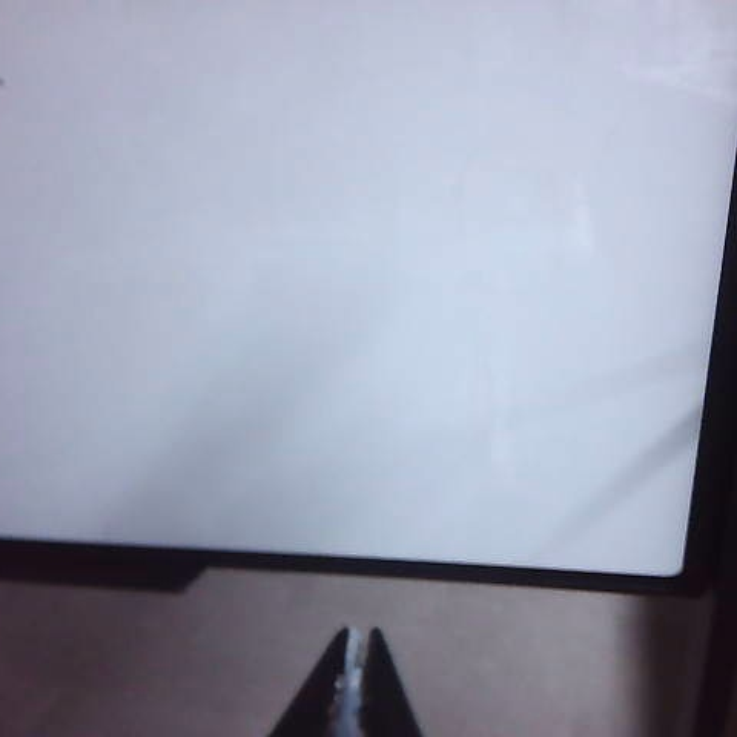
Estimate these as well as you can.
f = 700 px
### If we only count the gripper's forward direction, how far is the whiteboard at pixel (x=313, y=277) from the fingertips in centimeters?
28.8 centimeters

### Check: the whiteboard lies to the left of the end effector? Write 1 for yes and 0 for no.
1

